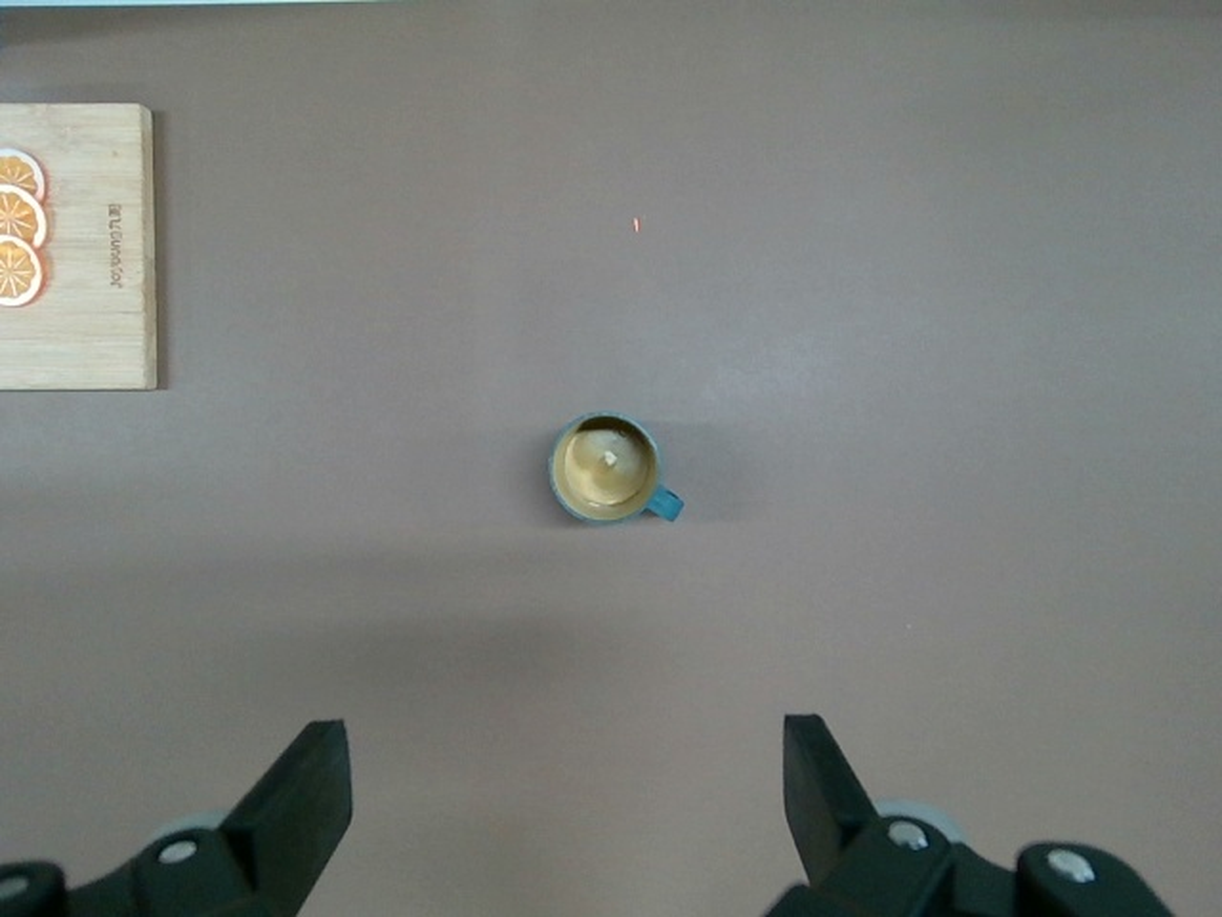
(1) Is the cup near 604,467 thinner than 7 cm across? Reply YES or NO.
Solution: NO
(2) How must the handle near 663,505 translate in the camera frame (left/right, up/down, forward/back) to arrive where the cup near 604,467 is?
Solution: 4.9 cm to the left, then 3.1 cm up, then 2.3 cm forward
